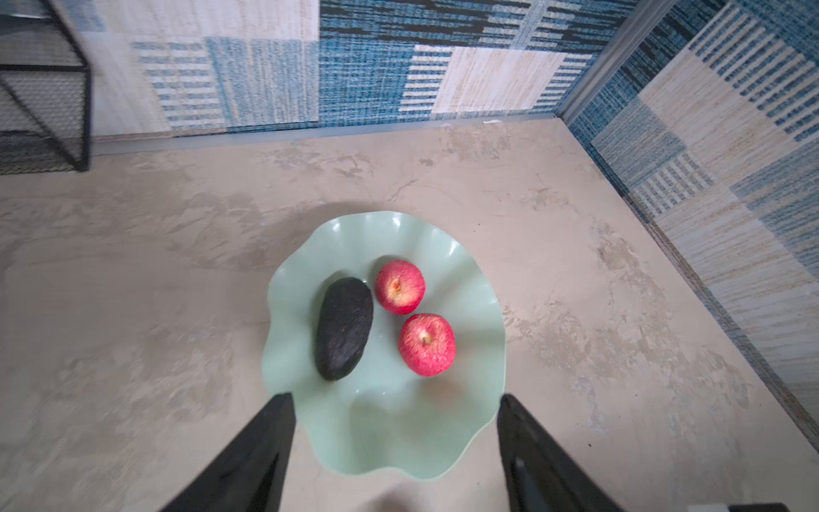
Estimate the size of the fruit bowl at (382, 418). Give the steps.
Real span ≈ 21.9 cm
Edges: (268, 337), (504, 350)
Span in the image = sqrt((504 - 268)^2 + (350 - 337)^2) = 236 px
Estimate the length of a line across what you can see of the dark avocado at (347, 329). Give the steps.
Real span ≈ 4.8 cm
Edges: (318, 324), (368, 334)
Span in the image = sqrt((368 - 318)^2 + (334 - 324)^2) = 51 px
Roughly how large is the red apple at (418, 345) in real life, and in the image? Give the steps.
Real span ≈ 5.6 cm
Edges: (399, 345), (455, 345)
Span in the image = 455 - 399 = 56 px
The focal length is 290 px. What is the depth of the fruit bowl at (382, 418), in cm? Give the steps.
Distance from the camera = focal length * real span / span in the image = 290 * 21.9 / 236 = 26.9 cm
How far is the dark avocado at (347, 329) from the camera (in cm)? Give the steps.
Distance from the camera = focal length * real span / span in the image = 290 * 4.8 / 51 = 27.3 cm
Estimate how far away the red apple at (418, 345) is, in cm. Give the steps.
Distance from the camera = focal length * real span / span in the image = 290 * 5.6 / 56 = 29.0 cm
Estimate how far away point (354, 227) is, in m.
0.304
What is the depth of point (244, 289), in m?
0.307
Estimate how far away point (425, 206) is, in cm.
42.2
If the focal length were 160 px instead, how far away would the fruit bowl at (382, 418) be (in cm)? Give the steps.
Distance from the camera = focal length * real span / span in the image = 160 * 21.9 / 236 = 14.8 cm
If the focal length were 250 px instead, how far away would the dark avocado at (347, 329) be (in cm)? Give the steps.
Distance from the camera = focal length * real span / span in the image = 250 * 4.8 / 51 = 23.5 cm
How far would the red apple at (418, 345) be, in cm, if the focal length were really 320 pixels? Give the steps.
Distance from the camera = focal length * real span / span in the image = 320 * 5.6 / 56 = 32.0 cm
